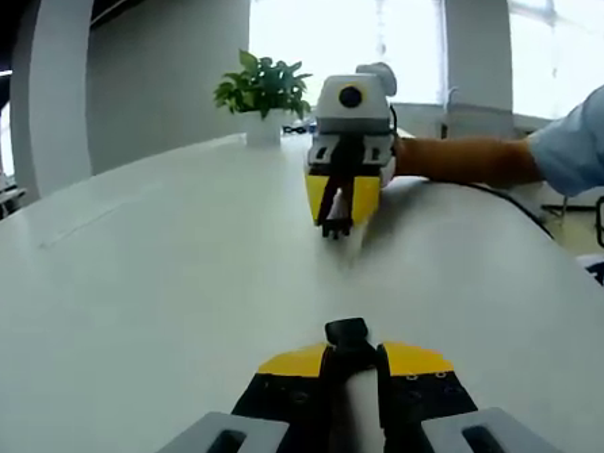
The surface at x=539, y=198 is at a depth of 184.1cm.
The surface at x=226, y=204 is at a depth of 36.3cm.
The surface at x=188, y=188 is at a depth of 46.7cm.
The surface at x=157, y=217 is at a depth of 34.2cm.
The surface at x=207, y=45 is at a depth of 223.1cm.
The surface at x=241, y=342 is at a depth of 14.0cm.
